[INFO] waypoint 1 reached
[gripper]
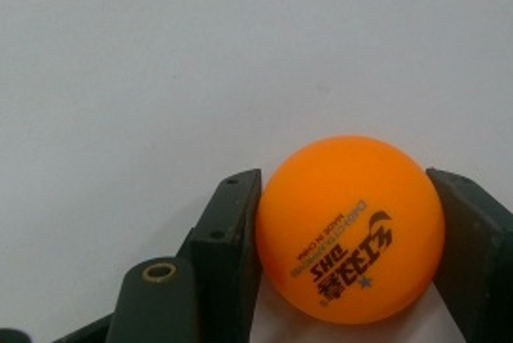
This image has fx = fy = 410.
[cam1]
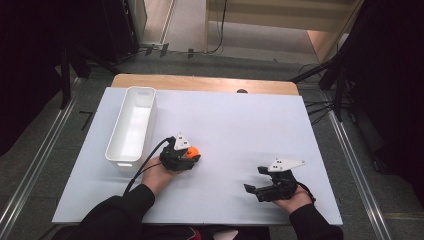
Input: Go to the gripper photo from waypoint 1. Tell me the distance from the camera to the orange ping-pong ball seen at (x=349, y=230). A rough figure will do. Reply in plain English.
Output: It's about 6 cm away.
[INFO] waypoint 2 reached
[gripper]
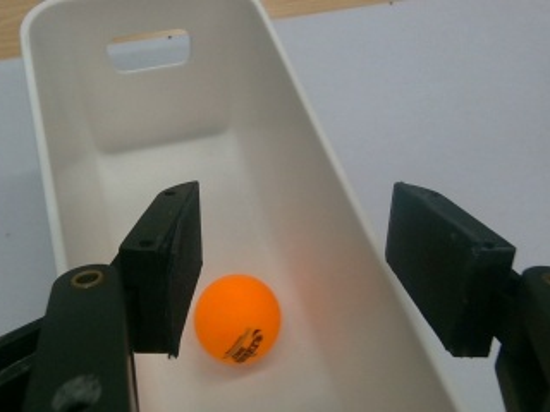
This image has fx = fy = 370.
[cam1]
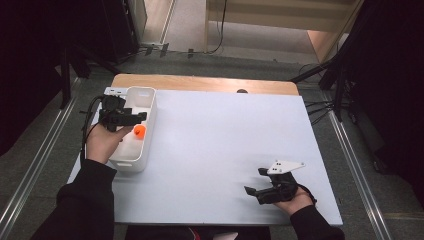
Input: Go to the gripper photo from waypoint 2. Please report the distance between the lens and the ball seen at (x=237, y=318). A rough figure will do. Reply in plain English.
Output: Estimated at 17 cm.
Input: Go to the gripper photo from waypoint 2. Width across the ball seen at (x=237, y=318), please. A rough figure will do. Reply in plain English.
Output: 4 cm, roughly.
